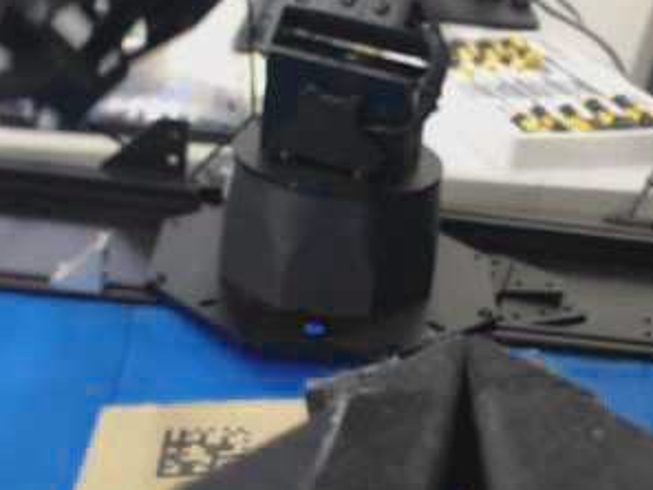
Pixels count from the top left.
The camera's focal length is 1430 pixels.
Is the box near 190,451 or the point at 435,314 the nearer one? box near 190,451
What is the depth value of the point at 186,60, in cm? 136.7
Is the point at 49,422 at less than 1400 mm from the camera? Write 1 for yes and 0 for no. 1
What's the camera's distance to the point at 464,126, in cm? 125.6
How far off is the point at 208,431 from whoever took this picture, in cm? 50.7
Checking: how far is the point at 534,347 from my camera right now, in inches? 32.8
